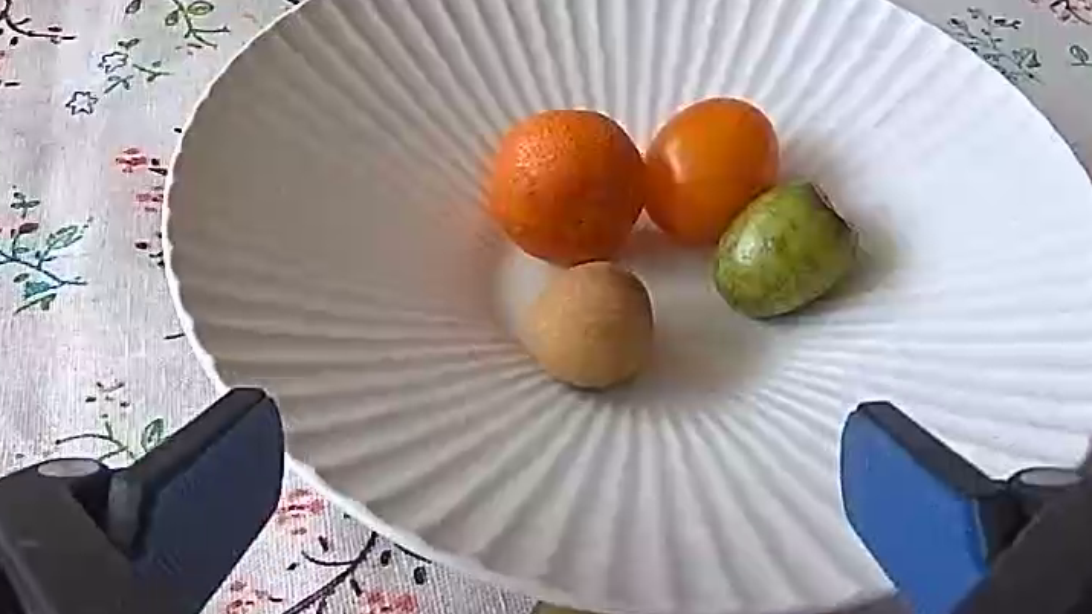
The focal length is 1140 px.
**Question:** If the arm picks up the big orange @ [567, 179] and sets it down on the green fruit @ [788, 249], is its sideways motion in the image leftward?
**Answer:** No

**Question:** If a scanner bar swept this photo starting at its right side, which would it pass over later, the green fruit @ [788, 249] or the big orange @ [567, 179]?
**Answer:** The big orange

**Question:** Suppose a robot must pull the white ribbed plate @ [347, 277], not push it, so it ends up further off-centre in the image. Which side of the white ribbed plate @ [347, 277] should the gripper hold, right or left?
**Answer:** Left

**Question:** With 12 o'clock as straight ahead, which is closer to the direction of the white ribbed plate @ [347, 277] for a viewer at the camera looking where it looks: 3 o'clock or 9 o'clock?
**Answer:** 9 o'clock

